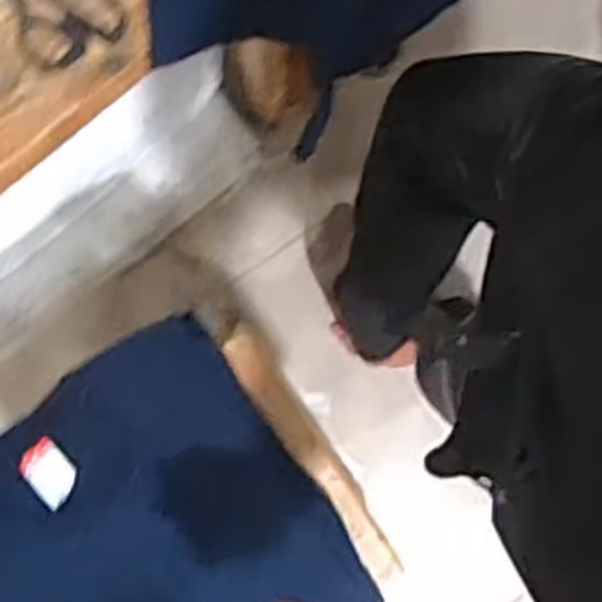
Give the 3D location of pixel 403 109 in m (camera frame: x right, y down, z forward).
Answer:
(0.102, -0.191, 0.951)

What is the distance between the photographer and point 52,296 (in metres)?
1.395

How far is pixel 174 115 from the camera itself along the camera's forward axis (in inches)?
52.28

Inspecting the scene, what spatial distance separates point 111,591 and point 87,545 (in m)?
0.045

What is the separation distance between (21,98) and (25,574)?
42.5 cm

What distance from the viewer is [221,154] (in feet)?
4.587

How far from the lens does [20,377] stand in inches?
56.08

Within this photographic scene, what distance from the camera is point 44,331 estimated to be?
55.60 inches

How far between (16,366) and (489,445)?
3.170 ft

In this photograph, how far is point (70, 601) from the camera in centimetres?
89.1

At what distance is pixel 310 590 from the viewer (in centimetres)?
92.9

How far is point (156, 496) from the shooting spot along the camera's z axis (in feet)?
3.002

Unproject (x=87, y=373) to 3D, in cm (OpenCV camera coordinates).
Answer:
(-19.9, 6.5, 91.1)

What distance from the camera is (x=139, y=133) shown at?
1.316m

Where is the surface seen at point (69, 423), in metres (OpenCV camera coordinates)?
(-0.212, 0.108, 0.896)

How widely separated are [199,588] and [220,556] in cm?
3.2

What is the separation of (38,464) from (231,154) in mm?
656
